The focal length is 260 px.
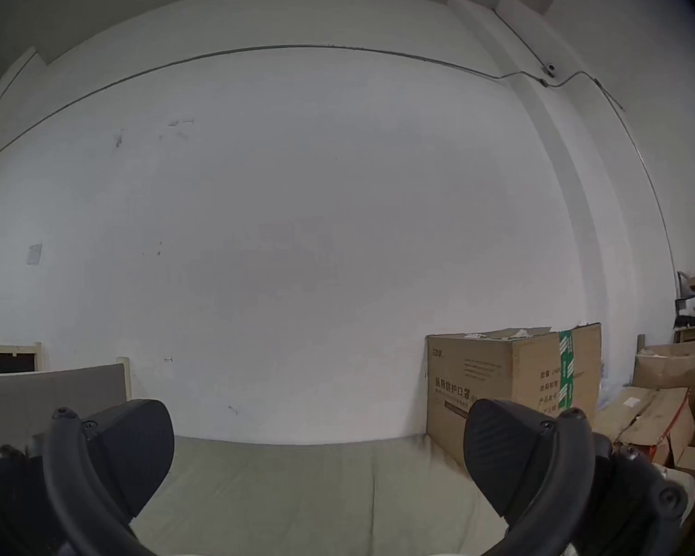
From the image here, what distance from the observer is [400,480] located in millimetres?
723

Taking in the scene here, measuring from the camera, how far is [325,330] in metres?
1.17

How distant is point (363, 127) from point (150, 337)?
1675 millimetres

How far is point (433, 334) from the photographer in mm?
1236

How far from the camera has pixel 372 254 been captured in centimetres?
126.8

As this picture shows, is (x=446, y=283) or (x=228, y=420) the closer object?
(x=228, y=420)

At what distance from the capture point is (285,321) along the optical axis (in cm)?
115.0

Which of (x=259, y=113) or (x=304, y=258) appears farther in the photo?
(x=259, y=113)

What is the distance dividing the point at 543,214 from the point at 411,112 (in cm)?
115.9

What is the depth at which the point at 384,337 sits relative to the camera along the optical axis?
1.20 meters

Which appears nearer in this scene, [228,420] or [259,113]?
[228,420]

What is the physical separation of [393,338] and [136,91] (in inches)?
105.40

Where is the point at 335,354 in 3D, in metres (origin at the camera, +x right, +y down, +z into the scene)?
(-0.050, 0.350, 1.156)

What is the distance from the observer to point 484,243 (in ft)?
4.51

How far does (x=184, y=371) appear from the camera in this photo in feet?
3.37

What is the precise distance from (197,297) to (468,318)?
136.8 centimetres

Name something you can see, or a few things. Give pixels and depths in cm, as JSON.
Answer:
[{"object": "cardboard box", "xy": [510, 385], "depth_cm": 61.9}]

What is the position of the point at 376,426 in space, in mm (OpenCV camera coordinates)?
(156, 706, 1119)
